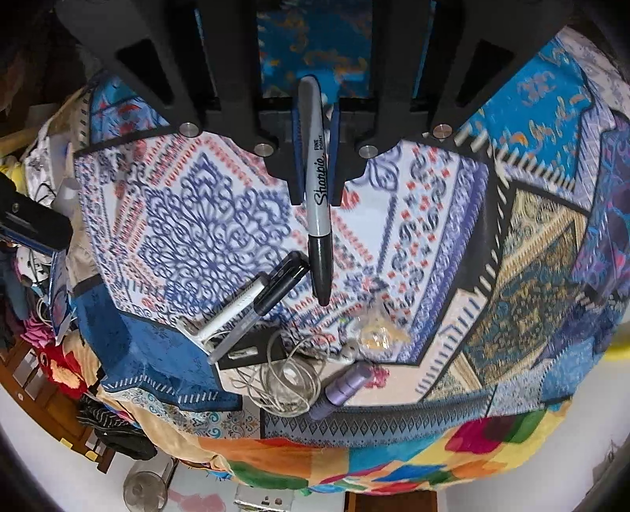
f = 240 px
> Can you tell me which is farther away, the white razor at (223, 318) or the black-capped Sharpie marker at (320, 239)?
The white razor
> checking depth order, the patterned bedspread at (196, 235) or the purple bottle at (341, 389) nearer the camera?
The patterned bedspread
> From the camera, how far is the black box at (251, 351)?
About 16.4 centimeters
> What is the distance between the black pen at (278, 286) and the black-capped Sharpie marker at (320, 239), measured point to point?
About 4.1 centimeters
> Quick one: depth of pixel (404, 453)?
About 26.7 centimeters
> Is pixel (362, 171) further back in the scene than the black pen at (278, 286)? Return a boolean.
False
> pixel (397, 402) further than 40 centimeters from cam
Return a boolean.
False
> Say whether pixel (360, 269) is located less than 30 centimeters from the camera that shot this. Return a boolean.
True
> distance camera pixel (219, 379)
About 22.3 centimeters
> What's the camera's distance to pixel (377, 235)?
About 13.3 centimeters
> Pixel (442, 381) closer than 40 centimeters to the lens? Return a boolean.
True
